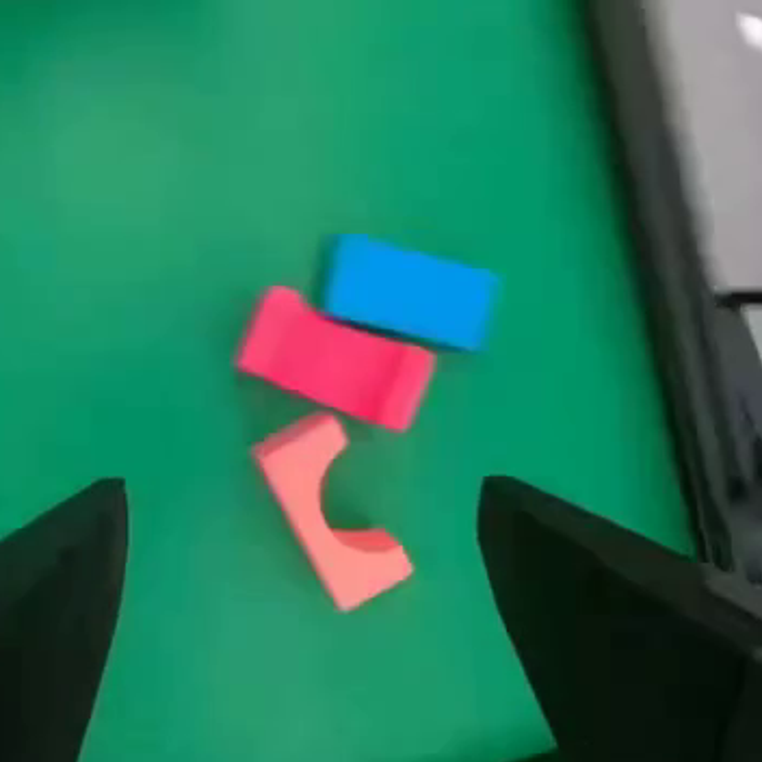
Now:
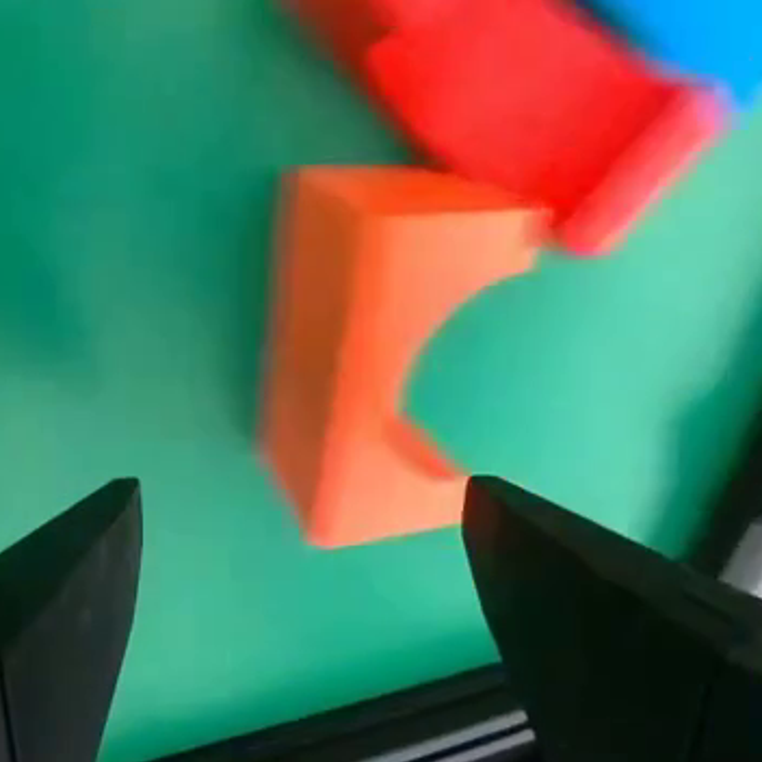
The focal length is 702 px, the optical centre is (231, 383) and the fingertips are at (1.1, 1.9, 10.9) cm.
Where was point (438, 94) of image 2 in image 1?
[296, 376]
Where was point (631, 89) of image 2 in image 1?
[388, 352]
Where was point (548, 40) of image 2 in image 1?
[340, 340]
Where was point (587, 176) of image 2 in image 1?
[381, 403]
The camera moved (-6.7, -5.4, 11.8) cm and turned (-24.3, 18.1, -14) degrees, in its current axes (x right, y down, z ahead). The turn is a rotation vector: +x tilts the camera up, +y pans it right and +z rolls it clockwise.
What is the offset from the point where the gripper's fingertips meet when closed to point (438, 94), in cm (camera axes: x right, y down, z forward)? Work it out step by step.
Same point in image 1: (296, 376)
Lens distortion: small
Without the rotation = (296, 376) rotated by (24.3, -18.1, 14) degrees = (105, 44)
Disparity in x = 105 - 438 = -333 px
Pixels from centre = 105 - 231 = -126 px
Depth = (focal length · move right - pixels from centre · move ahead) / disparity = (702 · (-6.7) - (-126) · 11.8) / (-333) = (-4703.4 - (-1486.8)) / (-333) = -3216.6 / (-333) = 9.7 cm
Right of the camera = (x - centre x) · depth / focal length = (438 - 231) · 9.7 / 702 = 2.9 cm
Down from the camera = (y - centre y) · depth / focal length = (94 - 383) · 9.7 / 702 = -4.0 cm
From the fingertips = (right, down, depth) - fingertips = (2.9, -4.0, 9.7) - (1.1, 1.9, 10.9) = (1.8, -5.9, -1.2) cm
If I closed now, would that point be between the fingertips? no
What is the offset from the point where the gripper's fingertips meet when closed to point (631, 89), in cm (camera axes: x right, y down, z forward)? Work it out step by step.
Same point in image 1: (388, 352)
Lens distortion: small
Without the rotation = (388, 352) rotated by (24.3, -18.1, 14) degrees = (209, 49)
Disparity in x = 209 - 631 = -422 px
Pixels from centre = 209 - 231 = -22 px
Depth = (focal length · move right - pixels from centre · move ahead) / disparity = (702 · (-6.7) - (-22) · 11.8) / (-422) = (-4703.4 - (-259.6)) / (-422) = -4443.8 / (-422) = 10.5 cm
Right of the camera = (x - centre x) · depth / focal length = (631 - 231) · 10.5 / 702 = 6.0 cm
Down from the camera = (y - centre y) · depth / focal length = (89 - 383) · 10.5 / 702 = -4.4 cm
From the fingertips = (right, down, depth) - fingertips = (6.0, -4.4, 10.5) - (1.1, 1.9, 10.9) = (4.9, -6.3, -0.4) cm
If I closed now, would that point be between the fingertips? no
